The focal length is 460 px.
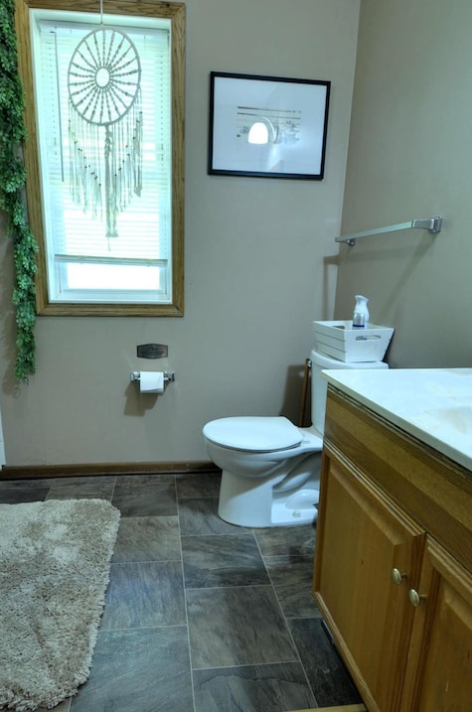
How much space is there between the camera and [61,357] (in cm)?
229

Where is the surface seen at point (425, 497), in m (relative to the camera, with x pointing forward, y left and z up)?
(0.85, -0.35, -0.26)

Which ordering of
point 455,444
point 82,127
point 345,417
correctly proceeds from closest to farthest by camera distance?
point 455,444 < point 345,417 < point 82,127

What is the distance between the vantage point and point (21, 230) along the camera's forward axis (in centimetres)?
210

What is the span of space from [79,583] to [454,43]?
220 cm

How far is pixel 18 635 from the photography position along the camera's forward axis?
1.32 m

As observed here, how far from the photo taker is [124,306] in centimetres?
230

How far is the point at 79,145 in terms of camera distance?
85.5 inches

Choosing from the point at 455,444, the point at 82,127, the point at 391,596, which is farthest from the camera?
the point at 82,127

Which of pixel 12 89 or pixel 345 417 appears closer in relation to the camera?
pixel 345 417

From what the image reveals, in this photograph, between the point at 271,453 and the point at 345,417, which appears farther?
the point at 271,453

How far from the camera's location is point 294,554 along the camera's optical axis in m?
1.82

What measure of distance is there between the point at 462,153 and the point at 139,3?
1556mm

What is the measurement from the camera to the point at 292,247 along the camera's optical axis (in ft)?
7.86

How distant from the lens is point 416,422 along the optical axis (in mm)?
866

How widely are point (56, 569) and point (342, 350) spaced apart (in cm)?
139

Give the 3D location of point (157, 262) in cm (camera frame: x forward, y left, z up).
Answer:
(235, 40, 47)

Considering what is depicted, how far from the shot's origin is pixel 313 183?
235 centimetres

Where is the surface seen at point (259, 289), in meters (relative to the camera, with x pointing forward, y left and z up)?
(2.40, -0.12, 0.34)

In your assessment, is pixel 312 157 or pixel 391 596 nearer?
pixel 391 596

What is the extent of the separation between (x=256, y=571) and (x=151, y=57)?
2.30 m

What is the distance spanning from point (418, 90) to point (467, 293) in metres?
0.82

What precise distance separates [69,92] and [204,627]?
228cm
